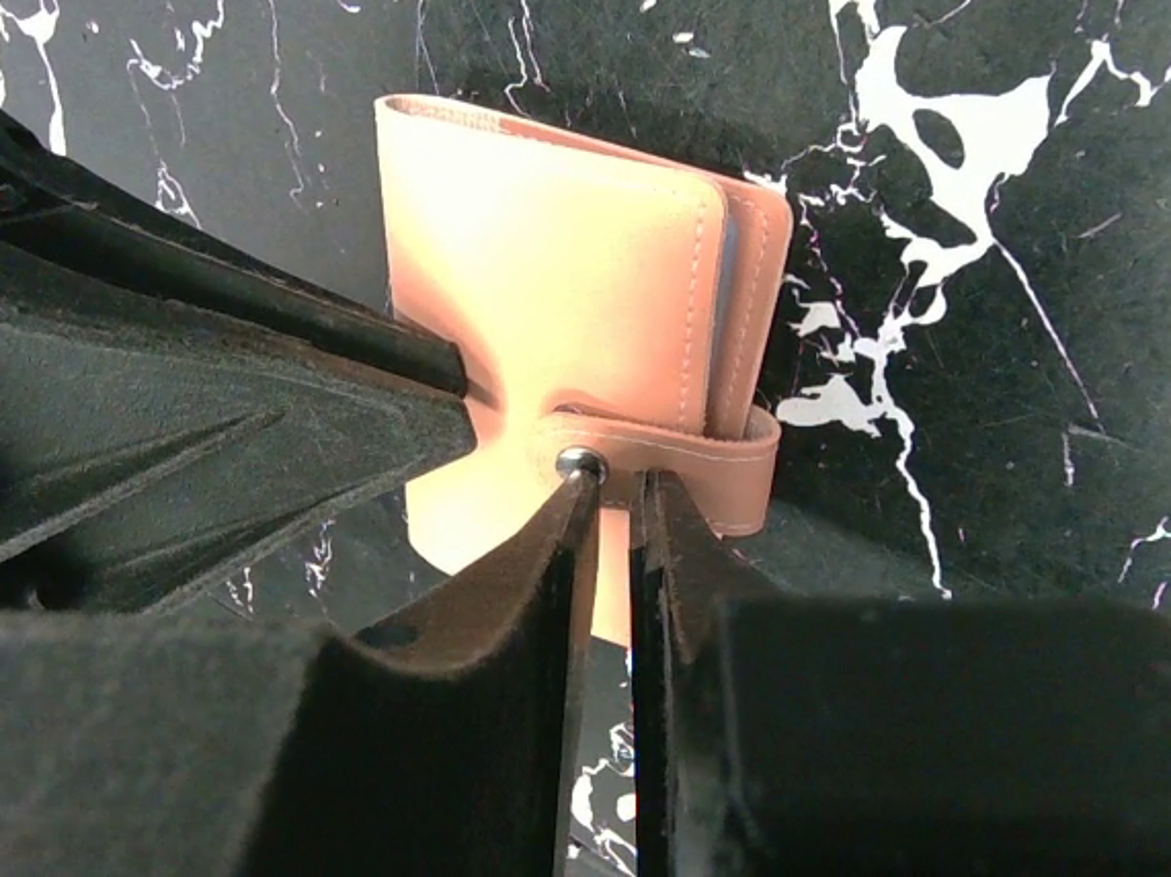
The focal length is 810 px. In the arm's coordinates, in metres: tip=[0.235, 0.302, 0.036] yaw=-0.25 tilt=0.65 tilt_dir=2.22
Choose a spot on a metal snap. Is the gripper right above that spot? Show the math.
Metal snap: at (583, 462)
Spot straight below the gripper: (619, 478)
Error right in the picture ≈ -0.007 m
Error up in the picture ≈ 0.002 m
Picture right, in the arm's axes = (cos(yaw), sin(yaw)) = (cos(-0.25), sin(-0.25)) = (0.969, -0.247)
Picture up, in the arm's axes = (-sin(yaw), cos(yaw)) = (0.247, 0.969)
Move = error right · picture right + error up · picture up = -0.007 · (0.969, -0.247) + 0.002 · (0.247, 0.969) = (-0.006, 0.004) m
Target = tip + move = (0.235, 0.302) + (-0.006, 0.004) = (0.229, 0.306) m
Length of the move = √((-0.006)² + 0.004²) = 0.007 m
Lined up (within 0.02 m)? 0.007 < 0.02, so yes
